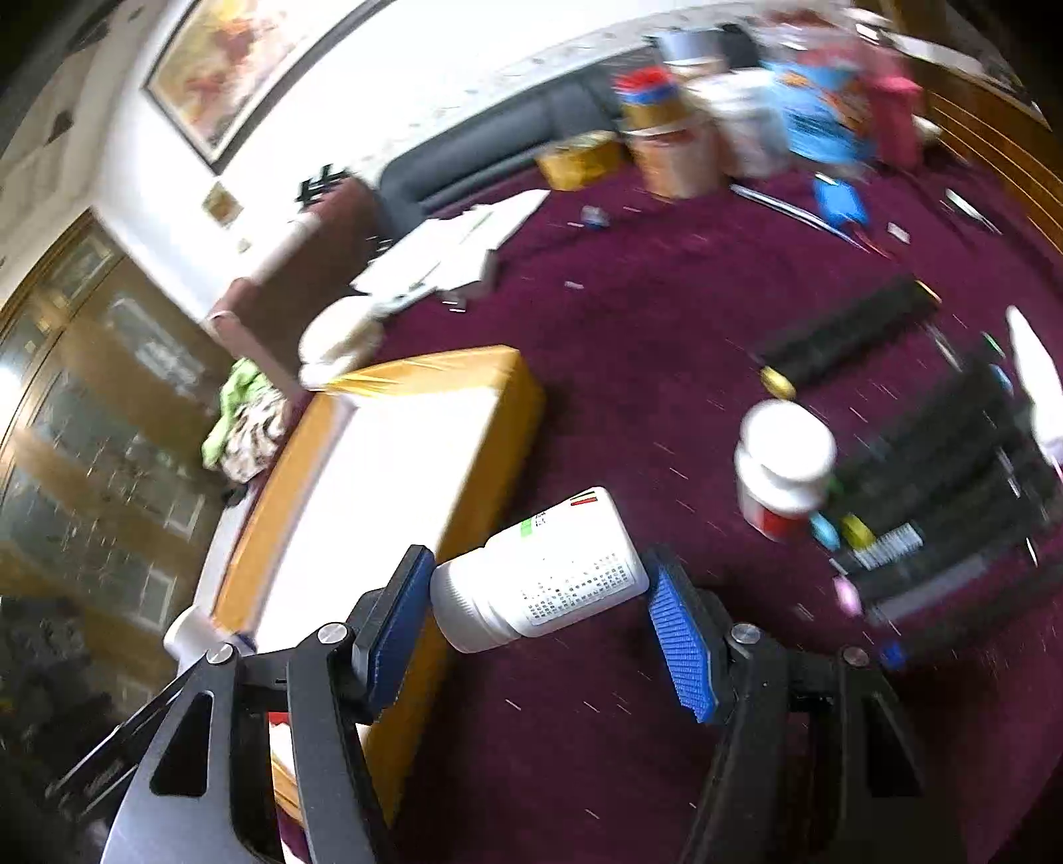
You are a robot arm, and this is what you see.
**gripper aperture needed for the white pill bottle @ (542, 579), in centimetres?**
3.2

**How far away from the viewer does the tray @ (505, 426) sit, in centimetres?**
23.3

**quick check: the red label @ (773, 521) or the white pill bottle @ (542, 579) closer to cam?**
white pill bottle

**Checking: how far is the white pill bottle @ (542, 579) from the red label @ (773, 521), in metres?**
0.100

